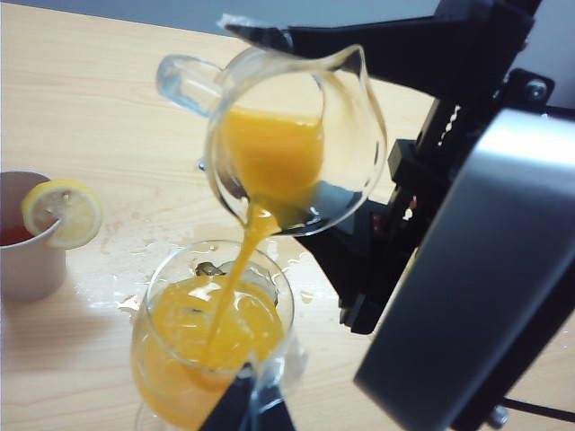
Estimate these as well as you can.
- Give me the side offset to the lemon slice near (76, 216), measured from the fingertips. [centimetres] Format: JSON Count right as positive.
- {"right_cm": -15.6}
- what's the forward distance to the lemon slice near (76, 216) from the fingertips along the tool axis
[centimetres] Format: JSON
- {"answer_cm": 20.2}
